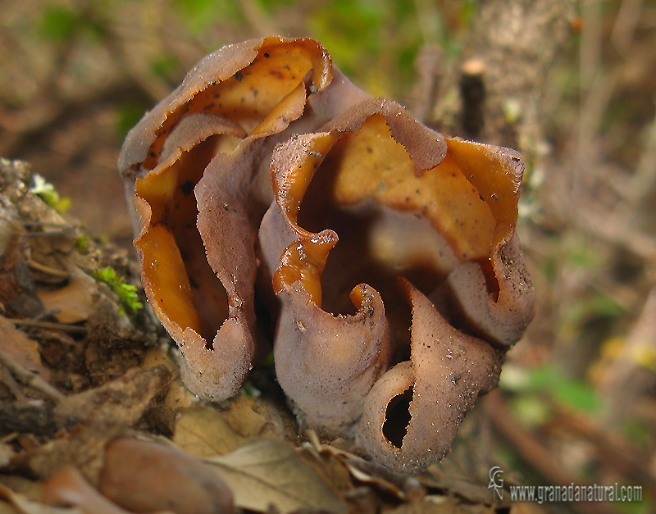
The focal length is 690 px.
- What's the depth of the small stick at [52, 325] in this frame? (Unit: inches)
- I'd estimate 5.5 in.
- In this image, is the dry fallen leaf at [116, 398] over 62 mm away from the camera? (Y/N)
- Y
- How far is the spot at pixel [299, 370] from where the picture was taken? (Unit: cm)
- Its depth is about 12.5 cm.
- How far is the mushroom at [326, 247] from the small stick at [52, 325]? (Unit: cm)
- That's roughly 6.2 cm.
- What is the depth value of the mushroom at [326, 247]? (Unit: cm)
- 11.9 cm or so.
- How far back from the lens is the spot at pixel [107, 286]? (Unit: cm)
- 15.2 cm from the camera.
